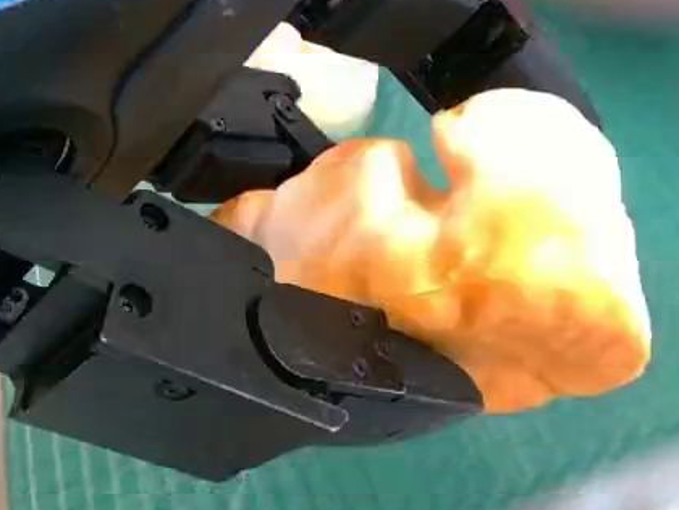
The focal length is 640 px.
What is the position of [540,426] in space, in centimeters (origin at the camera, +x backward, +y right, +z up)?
(-20.7, 6.3, -5.3)

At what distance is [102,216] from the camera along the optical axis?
69 millimetres

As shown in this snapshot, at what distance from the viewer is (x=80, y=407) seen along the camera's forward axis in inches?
2.81

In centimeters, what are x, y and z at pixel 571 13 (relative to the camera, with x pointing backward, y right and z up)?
(-27.8, 10.2, 10.6)

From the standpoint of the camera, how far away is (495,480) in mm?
201

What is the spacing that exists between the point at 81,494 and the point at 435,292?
0.562 feet

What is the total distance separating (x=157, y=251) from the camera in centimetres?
7.2

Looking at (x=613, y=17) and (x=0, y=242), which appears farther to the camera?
(x=613, y=17)

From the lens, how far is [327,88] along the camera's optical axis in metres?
0.252

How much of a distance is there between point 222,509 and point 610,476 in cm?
11.9

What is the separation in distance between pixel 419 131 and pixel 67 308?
218 mm

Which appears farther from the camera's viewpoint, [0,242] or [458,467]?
[458,467]

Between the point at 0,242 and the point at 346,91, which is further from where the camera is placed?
the point at 346,91

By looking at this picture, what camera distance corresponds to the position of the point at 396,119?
0.271m

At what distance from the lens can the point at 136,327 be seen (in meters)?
0.066

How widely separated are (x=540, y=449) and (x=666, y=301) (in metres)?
0.067

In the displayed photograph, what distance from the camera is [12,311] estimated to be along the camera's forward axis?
67mm
